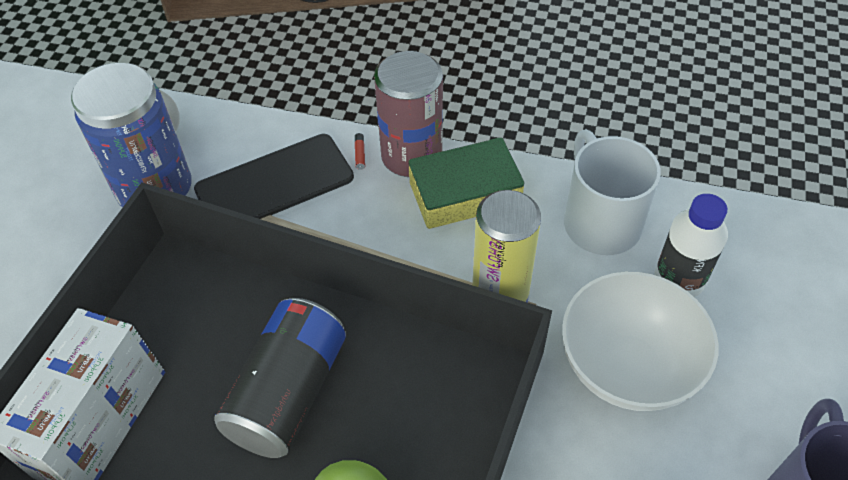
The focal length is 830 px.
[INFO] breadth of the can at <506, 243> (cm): 5
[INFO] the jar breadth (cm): 8
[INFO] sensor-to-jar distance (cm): 76
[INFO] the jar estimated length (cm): 12
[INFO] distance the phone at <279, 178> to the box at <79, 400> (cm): 32
